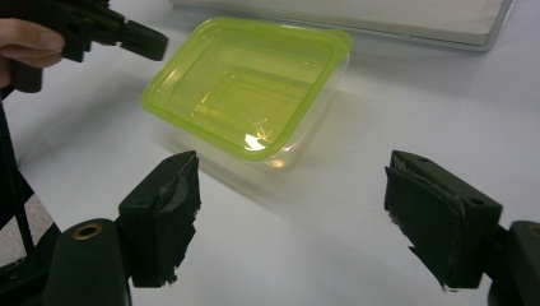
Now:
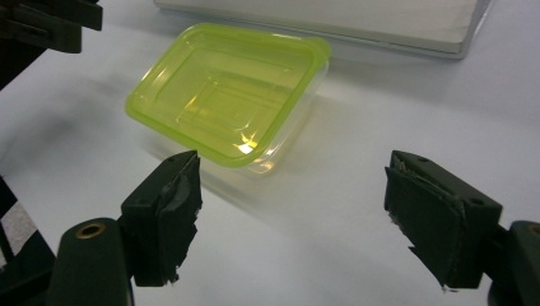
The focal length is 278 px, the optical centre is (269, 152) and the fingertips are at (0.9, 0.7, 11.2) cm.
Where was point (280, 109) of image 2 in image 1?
[299, 104]
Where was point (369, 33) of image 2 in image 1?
[390, 26]
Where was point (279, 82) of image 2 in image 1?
[297, 76]
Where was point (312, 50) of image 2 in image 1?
[333, 43]
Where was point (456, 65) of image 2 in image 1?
[481, 58]
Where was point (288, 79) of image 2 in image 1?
[307, 74]
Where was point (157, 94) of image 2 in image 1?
[173, 88]
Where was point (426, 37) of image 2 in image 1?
[449, 29]
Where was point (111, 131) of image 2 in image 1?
[129, 125]
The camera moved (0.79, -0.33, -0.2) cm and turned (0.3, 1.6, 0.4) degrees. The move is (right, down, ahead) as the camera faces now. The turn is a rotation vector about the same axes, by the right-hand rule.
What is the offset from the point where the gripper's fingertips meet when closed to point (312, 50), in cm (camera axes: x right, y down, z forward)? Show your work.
Match in image 1: (333, 43)
Lens distortion: small
Without the rotation = (333, 43) rotated by (-0.3, -1.6, -0.4) degrees = (324, 45)
Disparity in x = 324 - 312 = 12 px
Pixels from centre = 324 - 269 = 55 px
Depth = (focal length · move right - pixels from centre · move ahead) / disparity = (278 · 0.79 - 55 · (-0.2)) / 12 = (219.62 - (-11)) / 12 = 230.62 / 12 = 19.2 cm
Right of the camera = (x - centre x) · depth / focal length = (312 - 269) · 19.2 / 278 = 3.0 cm
Down from the camera = (y - centre y) · depth / focal length = (50 - 152) · 19.2 / 278 = -7.0 cm
From the fingertips = (right, down, depth) - fingertips = (3.0, -7.0, 19.2) - (0.9, 0.7, 11.2) = (2.1, -7.7, 8.0) cm
If I closed now, would that point be between the fingertips? no
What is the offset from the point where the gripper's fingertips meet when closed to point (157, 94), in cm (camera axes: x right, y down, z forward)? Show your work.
Match in image 1: (173, 88)
Lens distortion: small
Without the rotation = (173, 88) rotated by (-0.3, -1.6, -0.4) degrees = (164, 90)
Disparity in x = 164 - 157 = 7 px, too small to triangulate
Depth by eye ≈ 25.3 cm
Right of the camera = (x - centre x) · depth / focal length = (157 - 269) · 25.3 / 278 = -10.2 cm
Down from the camera = (y - centre y) · depth / focal length = (94 - 152) · 25.3 / 278 = -5.3 cm
From the fingertips = (right, down, depth) - fingertips = (-10.2, -5.3, 25.3) - (0.9, 0.7, 11.2) = (-11.1, -6.0, 14.1) cm
If I closed now, would that point be between the fingertips? no
